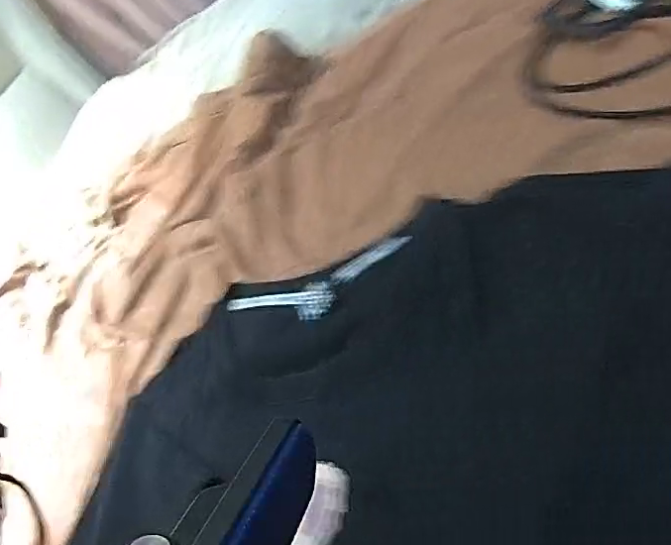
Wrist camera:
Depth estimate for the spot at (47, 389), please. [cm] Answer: ~79.6 centimetres
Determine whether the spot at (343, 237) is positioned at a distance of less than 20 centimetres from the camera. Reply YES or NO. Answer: NO
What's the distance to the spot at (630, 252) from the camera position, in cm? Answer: ~27.6 centimetres
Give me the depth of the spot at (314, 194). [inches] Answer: ~20.8 inches
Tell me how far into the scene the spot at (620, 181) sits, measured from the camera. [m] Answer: ~0.307 metres
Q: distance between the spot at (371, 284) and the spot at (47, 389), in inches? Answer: ~23.0 inches
